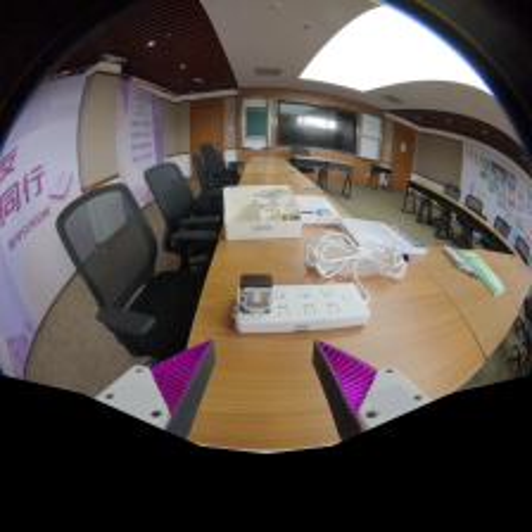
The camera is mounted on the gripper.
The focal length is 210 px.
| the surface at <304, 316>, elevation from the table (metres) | 0.027 |
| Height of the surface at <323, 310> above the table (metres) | 0.027 |
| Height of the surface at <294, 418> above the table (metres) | 0.000 |
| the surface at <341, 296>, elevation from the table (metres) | 0.027 |
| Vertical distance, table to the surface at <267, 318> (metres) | 0.026 |
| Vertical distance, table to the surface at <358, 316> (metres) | 0.024 |
